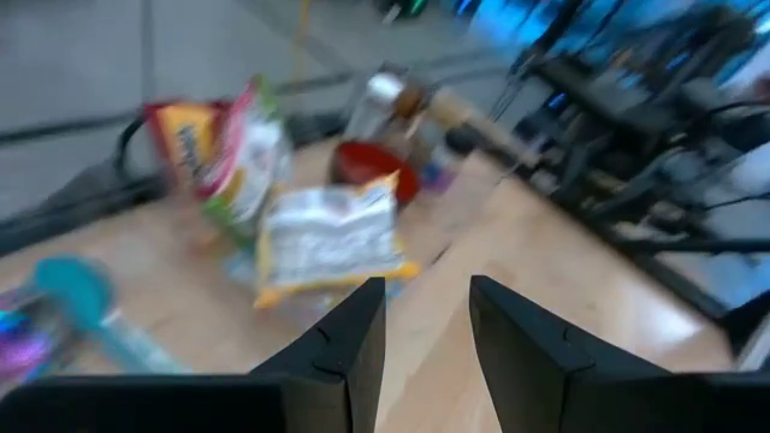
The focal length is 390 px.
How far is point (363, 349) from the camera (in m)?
0.069
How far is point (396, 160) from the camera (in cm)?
50.3
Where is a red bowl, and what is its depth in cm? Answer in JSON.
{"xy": [365, 162], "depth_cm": 50.1}
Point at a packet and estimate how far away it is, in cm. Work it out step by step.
Location: (327, 244)
Endpoints: (257, 254), (394, 225)
Apparent span = sqrt((394 - 257)^2 + (254 - 225)^2) = 140 px
Physical span ≈ 11.8 cm
Distance from the camera = focal length * physical span / apparent span = 390 * 11.8 / 140 = 32.9 cm
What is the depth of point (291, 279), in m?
0.311
